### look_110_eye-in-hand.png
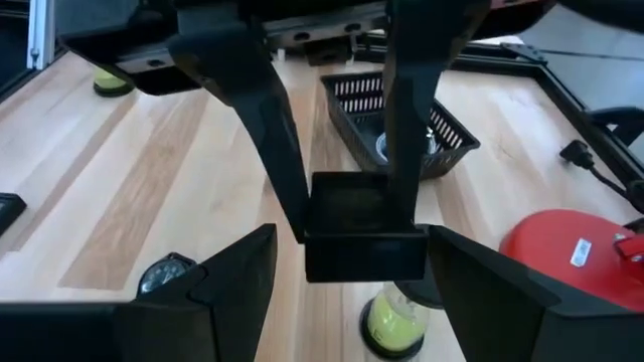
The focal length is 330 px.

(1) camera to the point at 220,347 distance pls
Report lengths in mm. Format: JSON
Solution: {"answer_mm": 64}
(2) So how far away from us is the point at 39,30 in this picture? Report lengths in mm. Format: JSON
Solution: {"answer_mm": 434}
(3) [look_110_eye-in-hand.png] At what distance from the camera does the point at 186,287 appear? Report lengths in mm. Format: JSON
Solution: {"answer_mm": 65}
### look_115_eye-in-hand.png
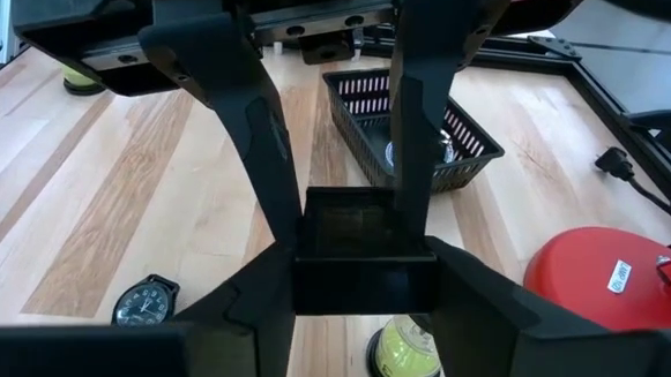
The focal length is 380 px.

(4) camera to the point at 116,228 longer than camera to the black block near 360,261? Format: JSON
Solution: {"answer": true}
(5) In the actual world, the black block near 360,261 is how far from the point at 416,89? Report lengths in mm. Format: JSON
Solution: {"answer_mm": 53}
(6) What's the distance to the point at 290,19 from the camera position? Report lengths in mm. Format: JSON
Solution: {"answer_mm": 123}
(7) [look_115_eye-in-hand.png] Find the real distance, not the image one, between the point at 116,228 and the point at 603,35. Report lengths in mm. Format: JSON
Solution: {"answer_mm": 3807}
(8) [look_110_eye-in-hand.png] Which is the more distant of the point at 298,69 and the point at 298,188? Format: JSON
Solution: {"answer": "point at 298,69"}
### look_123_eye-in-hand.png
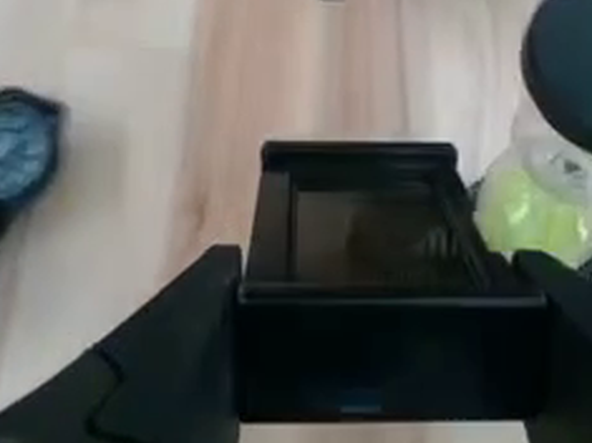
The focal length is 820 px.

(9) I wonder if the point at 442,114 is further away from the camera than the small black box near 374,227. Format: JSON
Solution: {"answer": true}
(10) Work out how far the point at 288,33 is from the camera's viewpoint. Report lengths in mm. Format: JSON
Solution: {"answer_mm": 294}
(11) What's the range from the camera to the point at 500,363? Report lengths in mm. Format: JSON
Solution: {"answer_mm": 95}
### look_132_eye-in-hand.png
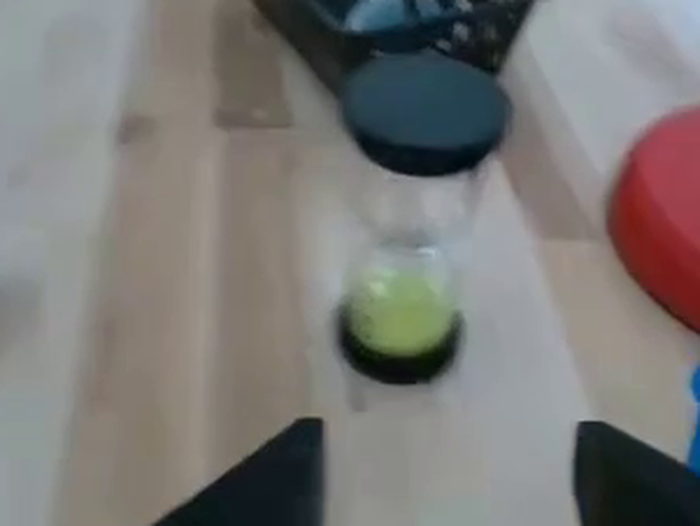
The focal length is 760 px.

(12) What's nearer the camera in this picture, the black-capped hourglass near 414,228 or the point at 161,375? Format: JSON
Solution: {"answer": "black-capped hourglass near 414,228"}
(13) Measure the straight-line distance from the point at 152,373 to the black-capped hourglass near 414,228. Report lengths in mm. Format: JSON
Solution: {"answer_mm": 105}
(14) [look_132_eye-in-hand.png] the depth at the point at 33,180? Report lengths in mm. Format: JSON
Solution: {"answer_mm": 329}
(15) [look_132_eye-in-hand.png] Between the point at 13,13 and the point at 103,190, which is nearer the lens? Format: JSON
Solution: {"answer": "point at 103,190"}
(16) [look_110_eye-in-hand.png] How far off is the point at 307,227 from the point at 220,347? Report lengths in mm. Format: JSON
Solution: {"answer_mm": 52}
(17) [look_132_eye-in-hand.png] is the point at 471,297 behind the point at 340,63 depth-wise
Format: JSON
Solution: {"answer": false}
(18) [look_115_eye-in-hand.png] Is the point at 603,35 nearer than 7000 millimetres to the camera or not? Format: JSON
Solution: {"answer": true}
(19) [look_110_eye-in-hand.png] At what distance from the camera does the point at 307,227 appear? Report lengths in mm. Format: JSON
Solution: {"answer_mm": 111}
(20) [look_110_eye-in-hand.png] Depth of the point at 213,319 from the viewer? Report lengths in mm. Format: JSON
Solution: {"answer_mm": 61}
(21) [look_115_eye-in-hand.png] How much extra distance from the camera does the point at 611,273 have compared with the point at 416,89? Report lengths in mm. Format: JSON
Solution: {"answer_mm": 165}
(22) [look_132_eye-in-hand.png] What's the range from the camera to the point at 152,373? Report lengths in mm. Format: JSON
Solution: {"answer_mm": 259}
